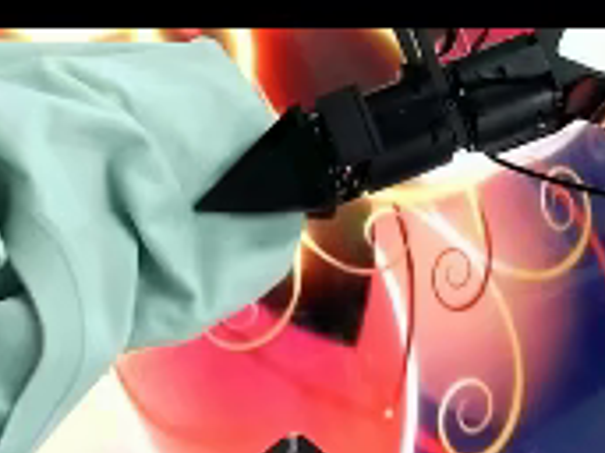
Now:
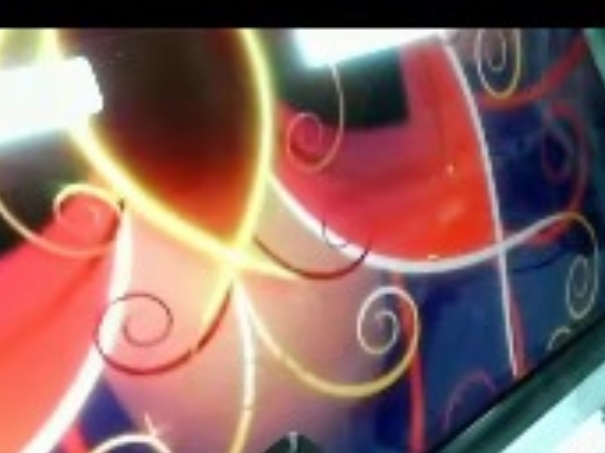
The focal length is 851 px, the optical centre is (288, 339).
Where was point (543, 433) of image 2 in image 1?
out of view
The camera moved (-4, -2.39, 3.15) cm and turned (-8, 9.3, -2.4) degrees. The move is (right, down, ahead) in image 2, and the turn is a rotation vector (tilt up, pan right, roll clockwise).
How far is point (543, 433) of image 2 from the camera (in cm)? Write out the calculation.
Match in image 1: out of view, so can't triangulate
Depth by eye ≈ 71.9 cm
